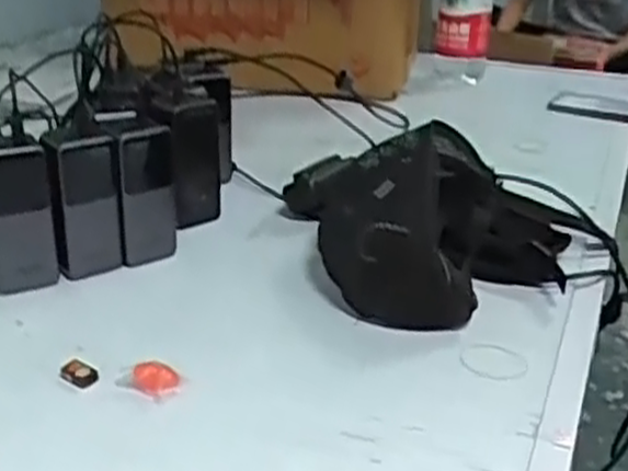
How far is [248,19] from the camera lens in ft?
3.976

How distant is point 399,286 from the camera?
743mm

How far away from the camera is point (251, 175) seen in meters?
1.016

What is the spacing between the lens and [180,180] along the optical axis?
82.6cm

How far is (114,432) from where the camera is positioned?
22.39 inches

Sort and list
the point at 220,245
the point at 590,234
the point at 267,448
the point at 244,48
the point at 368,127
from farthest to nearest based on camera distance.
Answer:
the point at 244,48 → the point at 368,127 → the point at 590,234 → the point at 220,245 → the point at 267,448

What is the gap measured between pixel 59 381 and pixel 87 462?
0.108 m

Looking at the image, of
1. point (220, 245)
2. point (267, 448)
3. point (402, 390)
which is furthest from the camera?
point (220, 245)

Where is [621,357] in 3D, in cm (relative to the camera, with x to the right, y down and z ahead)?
(78.2, 31.1, 219.4)

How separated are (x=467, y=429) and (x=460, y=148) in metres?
0.355

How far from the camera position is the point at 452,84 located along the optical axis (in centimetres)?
161.0

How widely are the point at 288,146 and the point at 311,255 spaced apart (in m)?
0.342

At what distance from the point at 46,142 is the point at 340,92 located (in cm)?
47.9

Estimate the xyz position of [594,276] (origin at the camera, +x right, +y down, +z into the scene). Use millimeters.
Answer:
(276, 40, 848)

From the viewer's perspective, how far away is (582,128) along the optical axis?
168.5 cm

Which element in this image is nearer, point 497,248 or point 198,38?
point 497,248

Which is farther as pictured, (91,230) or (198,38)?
(198,38)

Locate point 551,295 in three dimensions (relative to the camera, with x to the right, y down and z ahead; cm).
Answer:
(22.1, 5.5, 79.9)

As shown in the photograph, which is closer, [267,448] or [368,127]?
[267,448]

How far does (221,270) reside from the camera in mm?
788

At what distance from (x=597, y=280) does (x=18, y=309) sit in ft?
1.788

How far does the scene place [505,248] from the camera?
0.842 meters

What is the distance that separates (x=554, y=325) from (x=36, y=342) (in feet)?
1.438
